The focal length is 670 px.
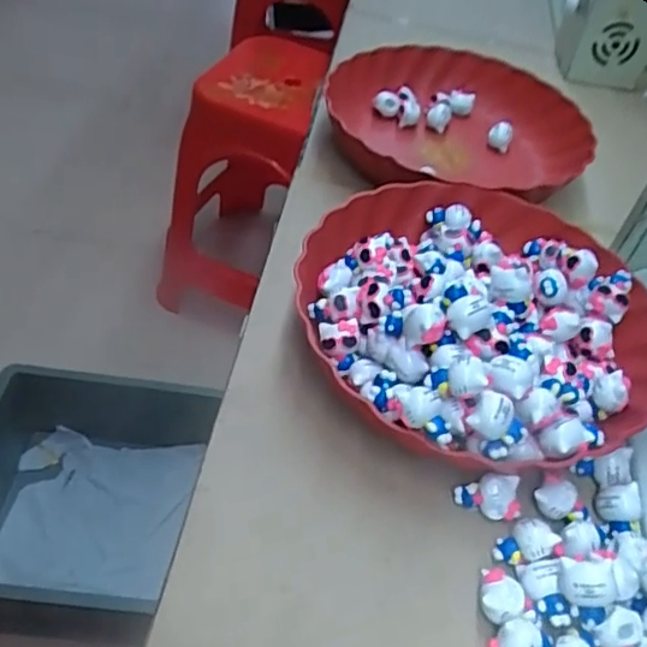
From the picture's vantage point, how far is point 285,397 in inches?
16.79

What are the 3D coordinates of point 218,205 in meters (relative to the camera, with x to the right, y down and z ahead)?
(-0.244, -0.274, 1.558)

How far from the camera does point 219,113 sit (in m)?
1.07

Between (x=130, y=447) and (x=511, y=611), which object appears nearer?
(x=511, y=611)

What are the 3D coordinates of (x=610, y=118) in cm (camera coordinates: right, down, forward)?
(33.2, -23.7, 78.0)

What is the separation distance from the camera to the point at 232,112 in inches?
41.37

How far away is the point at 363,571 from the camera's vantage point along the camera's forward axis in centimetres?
35.3

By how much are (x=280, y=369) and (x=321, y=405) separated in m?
0.04

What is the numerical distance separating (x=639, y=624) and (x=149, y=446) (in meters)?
0.94

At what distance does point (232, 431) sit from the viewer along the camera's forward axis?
1.320 feet

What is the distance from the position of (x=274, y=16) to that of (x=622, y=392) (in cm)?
165.1

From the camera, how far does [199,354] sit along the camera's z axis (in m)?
1.49

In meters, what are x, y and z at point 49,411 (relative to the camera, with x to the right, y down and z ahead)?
(-0.456, 0.147, 1.121)

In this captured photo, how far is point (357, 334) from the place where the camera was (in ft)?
1.42

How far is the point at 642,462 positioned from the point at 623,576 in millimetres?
91

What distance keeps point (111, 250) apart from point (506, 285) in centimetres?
127.7

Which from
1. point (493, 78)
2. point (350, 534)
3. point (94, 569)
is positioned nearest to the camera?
point (350, 534)

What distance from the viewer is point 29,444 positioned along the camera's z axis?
1140 mm

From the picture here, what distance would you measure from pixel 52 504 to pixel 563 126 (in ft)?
3.10

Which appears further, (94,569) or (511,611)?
(94,569)

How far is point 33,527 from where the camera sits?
1.06 meters

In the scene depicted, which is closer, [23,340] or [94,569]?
[94,569]

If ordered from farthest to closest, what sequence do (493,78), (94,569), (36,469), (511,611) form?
1. (36,469)
2. (94,569)
3. (493,78)
4. (511,611)
